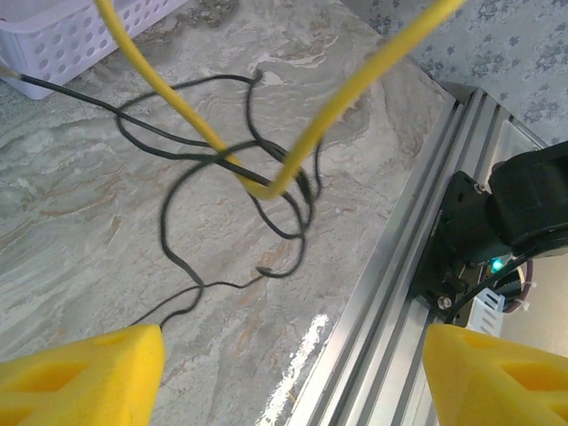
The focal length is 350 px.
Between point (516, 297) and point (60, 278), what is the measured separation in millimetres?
463

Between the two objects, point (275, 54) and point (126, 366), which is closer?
point (126, 366)

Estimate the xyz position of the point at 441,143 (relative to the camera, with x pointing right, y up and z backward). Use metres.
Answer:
(0.210, 0.096, -0.475)

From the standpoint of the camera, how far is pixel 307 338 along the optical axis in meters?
0.291

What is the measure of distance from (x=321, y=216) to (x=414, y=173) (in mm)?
157

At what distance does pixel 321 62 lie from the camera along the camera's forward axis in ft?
1.447

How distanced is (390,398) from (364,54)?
1.397ft

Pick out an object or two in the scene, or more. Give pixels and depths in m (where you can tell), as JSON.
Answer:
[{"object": "black cable", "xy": [163, 223]}, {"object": "yellow cable", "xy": [268, 191]}, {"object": "counter", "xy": [72, 267], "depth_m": 0.245}]

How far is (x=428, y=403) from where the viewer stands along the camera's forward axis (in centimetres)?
30.8

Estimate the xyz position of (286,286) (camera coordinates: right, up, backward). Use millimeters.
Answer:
(-2, -63, -302)

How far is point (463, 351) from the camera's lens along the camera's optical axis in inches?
2.92

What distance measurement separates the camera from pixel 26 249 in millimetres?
238

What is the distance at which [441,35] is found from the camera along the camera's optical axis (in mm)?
549

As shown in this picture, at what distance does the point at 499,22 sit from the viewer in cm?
49.9

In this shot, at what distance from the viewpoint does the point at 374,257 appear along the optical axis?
0.352m

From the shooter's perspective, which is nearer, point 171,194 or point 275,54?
point 171,194

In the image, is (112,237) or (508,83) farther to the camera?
(508,83)

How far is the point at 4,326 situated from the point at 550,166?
0.415 metres
